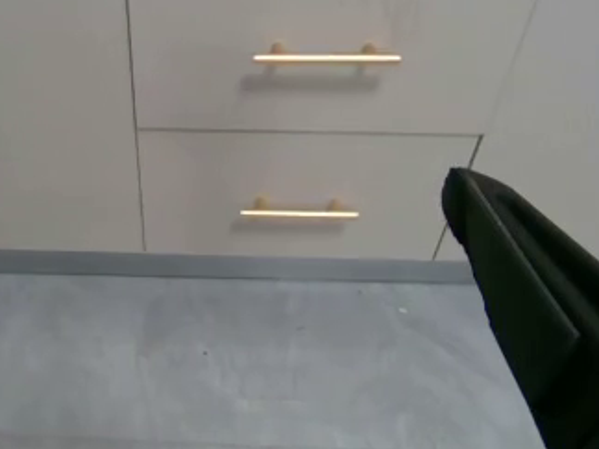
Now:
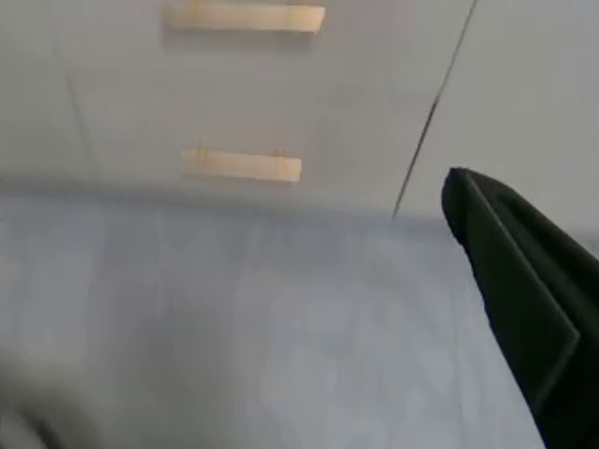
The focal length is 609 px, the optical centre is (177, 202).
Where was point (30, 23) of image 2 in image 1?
[113, 80]
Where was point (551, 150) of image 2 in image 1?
[572, 180]
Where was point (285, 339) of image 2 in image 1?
[348, 394]
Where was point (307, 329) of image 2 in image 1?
[367, 383]
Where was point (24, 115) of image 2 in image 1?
[81, 182]
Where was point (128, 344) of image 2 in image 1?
[190, 418]
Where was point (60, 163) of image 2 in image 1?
[106, 235]
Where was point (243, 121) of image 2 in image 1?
[302, 171]
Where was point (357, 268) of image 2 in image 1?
[397, 322]
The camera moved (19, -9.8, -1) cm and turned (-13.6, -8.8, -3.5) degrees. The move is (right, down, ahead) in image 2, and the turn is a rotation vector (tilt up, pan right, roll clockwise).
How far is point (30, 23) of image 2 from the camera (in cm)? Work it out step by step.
Match in image 1: (113, 80)
Lens distortion: small
Corrected for the turn = (113, 80) rotated by (13.6, 8.8, 3.5) degrees = (219, -82)
Parallax in x = 219 - 30 = 189 px
Pixels from centre = 219 - 177 = 42 px
Depth = (focal length × move right - pixels from centre × move ahead) / parallax = (609 × 19 - 42 × (-1)) / 189 = (11571 - (-42)) / 189 = 11613 / 189 = 61.4 cm
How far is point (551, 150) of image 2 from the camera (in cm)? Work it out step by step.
Match in image 1: (572, 180)
Lens distortion: small
Corrected for the turn = (572, 180) rotated by (13.6, 8.8, 3.5) degrees = (745, 50)
Parallax in x = 745 - 551 = 194 px
Pixels from centre = 745 - 177 = 568 px
Depth = (focal length × move right - pixels from centre × move ahead) / parallax = (609 × 19 - 568 × (-1)) / 194 = (11571 - (-568)) / 194 = 12139 / 194 = 62.6 cm
